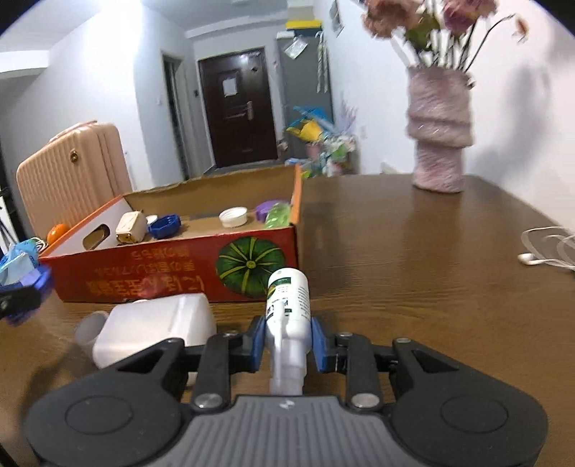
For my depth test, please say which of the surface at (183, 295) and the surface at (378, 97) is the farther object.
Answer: the surface at (378, 97)
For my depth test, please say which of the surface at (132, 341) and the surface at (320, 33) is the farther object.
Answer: the surface at (320, 33)
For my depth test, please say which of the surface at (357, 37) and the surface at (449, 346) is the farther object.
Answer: the surface at (357, 37)
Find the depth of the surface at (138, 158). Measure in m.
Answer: 2.39 m
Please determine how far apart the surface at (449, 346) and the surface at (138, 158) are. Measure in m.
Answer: 3.03 m
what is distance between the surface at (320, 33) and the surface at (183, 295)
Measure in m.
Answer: 3.20 m
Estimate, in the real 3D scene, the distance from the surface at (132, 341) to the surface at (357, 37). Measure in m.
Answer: 1.94 m
